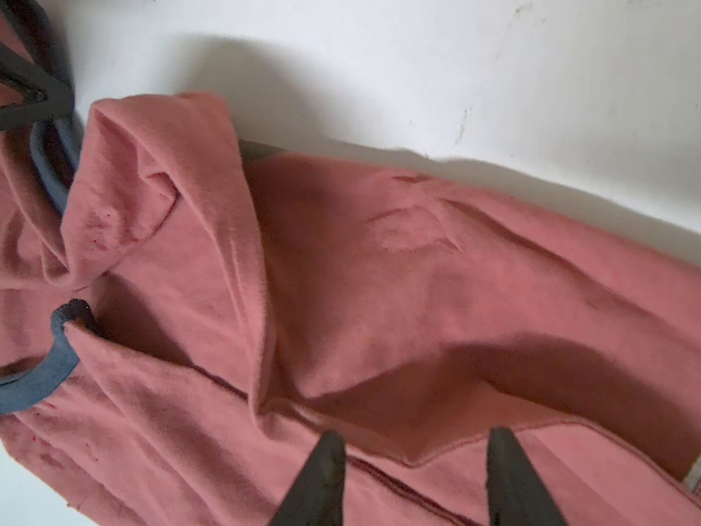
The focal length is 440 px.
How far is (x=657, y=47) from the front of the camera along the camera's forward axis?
134 mm

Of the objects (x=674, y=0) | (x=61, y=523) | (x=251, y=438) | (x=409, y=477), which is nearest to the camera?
(x=674, y=0)

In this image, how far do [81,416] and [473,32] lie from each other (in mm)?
306

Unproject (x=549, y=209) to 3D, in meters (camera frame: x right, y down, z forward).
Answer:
(0.078, -0.019, 0.159)

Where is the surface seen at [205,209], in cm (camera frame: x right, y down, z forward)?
(-5.4, -2.0, 17.4)

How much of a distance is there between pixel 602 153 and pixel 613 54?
3.4 cm

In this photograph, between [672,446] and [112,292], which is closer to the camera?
[672,446]

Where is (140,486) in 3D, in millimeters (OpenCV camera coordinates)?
(-116, 116, 284)

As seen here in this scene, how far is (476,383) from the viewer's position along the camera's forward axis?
7.03 inches

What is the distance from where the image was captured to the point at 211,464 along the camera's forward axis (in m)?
0.247

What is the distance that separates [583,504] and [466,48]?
6.87 inches

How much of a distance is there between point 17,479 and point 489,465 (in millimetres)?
395

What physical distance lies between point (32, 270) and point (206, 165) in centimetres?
17.0

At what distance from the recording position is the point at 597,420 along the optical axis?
0.160 metres

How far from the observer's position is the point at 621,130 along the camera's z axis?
14.4 centimetres

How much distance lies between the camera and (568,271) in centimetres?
15.9

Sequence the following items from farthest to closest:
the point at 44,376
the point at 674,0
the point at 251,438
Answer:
the point at 44,376
the point at 251,438
the point at 674,0

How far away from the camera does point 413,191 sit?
18.3 centimetres

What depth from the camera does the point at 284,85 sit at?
0.680 feet

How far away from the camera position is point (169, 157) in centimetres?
17.9

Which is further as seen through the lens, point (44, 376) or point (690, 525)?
point (44, 376)

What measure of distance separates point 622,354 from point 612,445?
0.030m

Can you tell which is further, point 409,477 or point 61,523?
point 61,523
